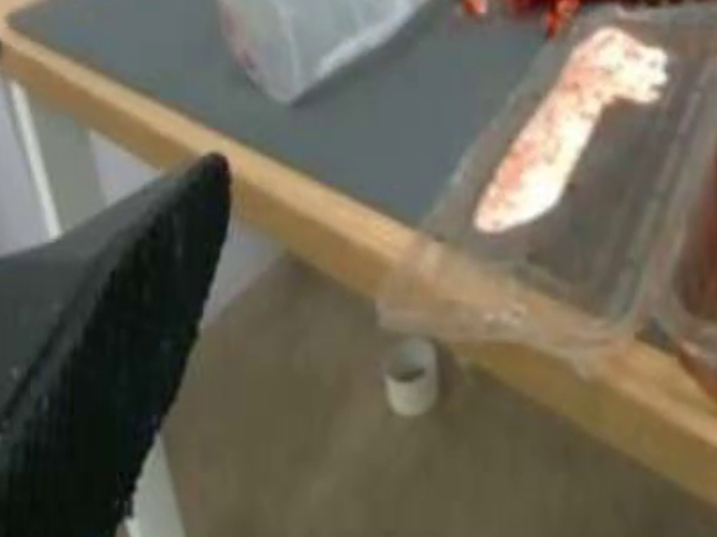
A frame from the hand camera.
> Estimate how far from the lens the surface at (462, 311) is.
11.5 in, roughly.
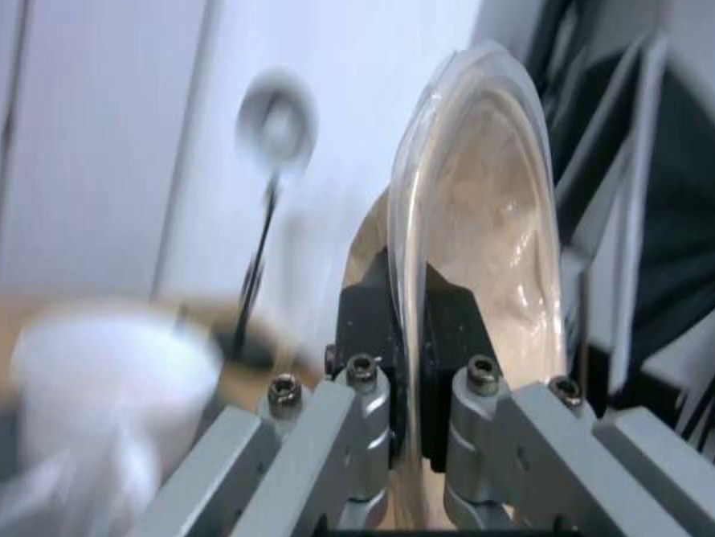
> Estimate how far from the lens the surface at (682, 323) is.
38.1 in, roughly.
